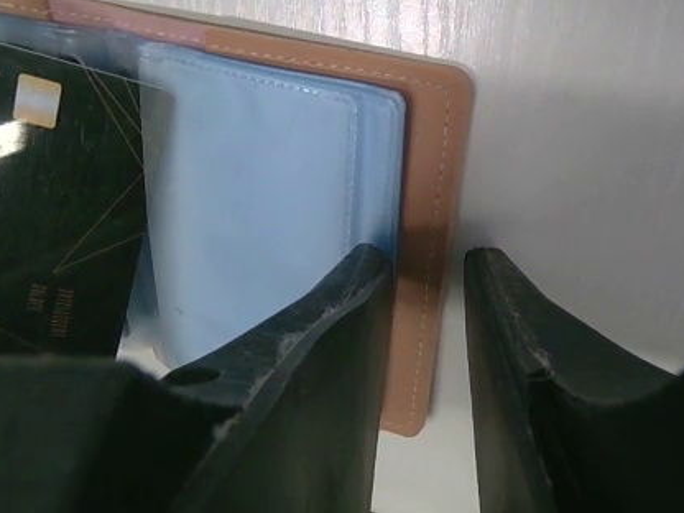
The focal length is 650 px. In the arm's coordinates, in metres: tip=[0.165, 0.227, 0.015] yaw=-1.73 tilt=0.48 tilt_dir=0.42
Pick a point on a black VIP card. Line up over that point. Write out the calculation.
Black VIP card: at (32, 193)
Spot straight below the gripper: (427, 259)
Offset right in the picture ≈ -0.090 m
Offset up in the picture ≈ 0.014 m
Picture right, in the arm's axes = (cos(yaw), sin(yaw)) = (cos(-1.73), sin(-1.73)) = (-0.159, -0.987)
Picture up, in the arm's axes = (-sin(yaw), cos(yaw)) = (0.987, -0.159)
Move = offset right * picture right + offset up * picture up = -0.090 * (-0.159, -0.987) + 0.014 * (0.987, -0.159) = (0.028, 0.087) m
New position = tip + move = (0.165, 0.227) + (0.028, 0.087) = (0.193, 0.314) m
Length of the move = sqrt(0.028^2 + 0.087^2) = 0.091 m
Lined up to begin with (within 0.02 m)? 0.091 >= 0.02, so no
